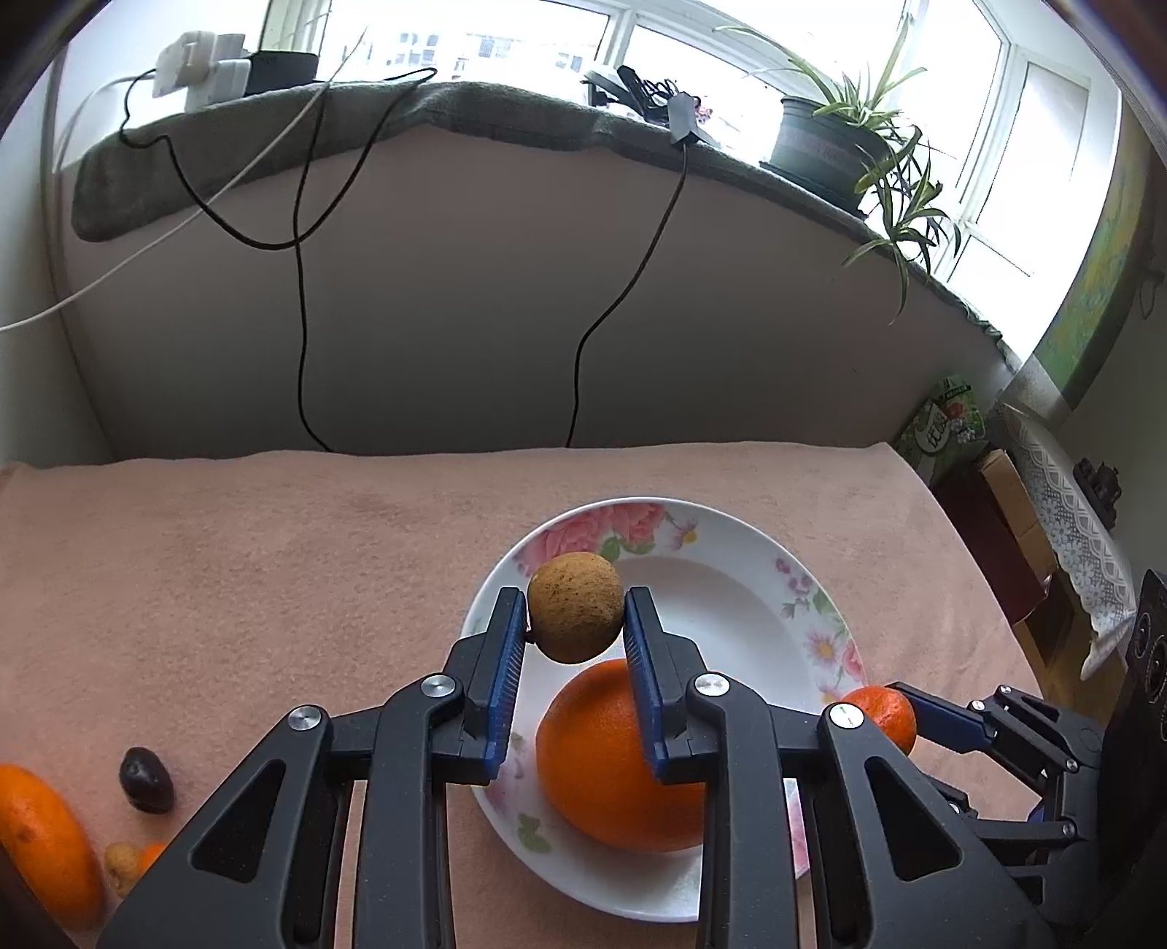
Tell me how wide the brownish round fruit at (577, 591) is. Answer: 2.4 cm
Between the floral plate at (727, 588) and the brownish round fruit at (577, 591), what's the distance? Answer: 12.1 cm
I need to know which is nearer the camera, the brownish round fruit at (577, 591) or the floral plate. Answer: the brownish round fruit
